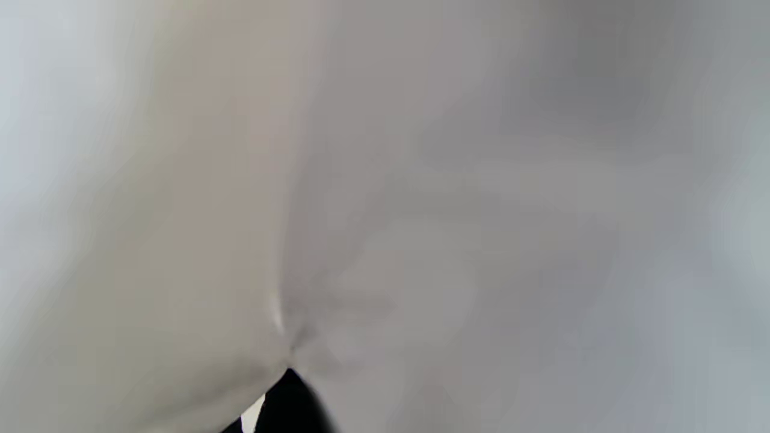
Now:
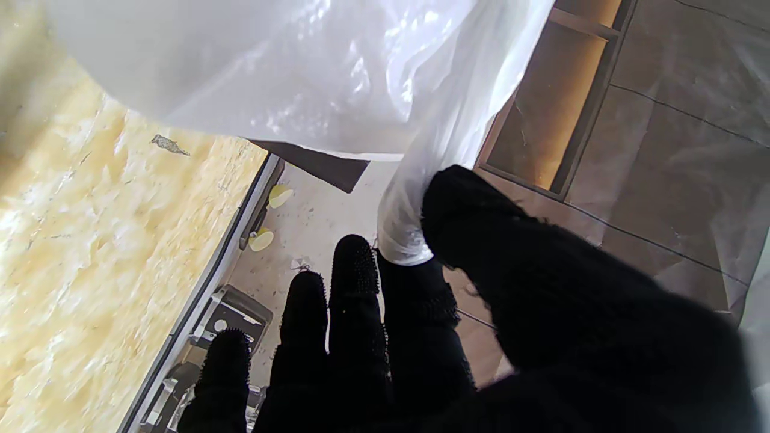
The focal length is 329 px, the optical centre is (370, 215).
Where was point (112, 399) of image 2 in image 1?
out of view
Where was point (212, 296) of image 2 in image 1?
out of view
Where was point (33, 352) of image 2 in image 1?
out of view
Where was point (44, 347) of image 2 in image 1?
out of view
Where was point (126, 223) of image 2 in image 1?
out of view
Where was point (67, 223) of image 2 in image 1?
out of view
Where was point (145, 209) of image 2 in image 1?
out of view
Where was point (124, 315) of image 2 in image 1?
out of view
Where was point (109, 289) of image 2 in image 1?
out of view
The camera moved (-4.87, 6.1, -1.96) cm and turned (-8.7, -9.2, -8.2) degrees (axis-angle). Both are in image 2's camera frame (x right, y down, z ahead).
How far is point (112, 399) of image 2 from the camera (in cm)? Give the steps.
Same point in image 1: out of view, so can't triangulate
Depth by eye ≈ 40.1 cm
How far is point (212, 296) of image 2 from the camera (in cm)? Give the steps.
Same point in image 1: out of view, so can't triangulate
Depth by eye ≈ 56.4 cm
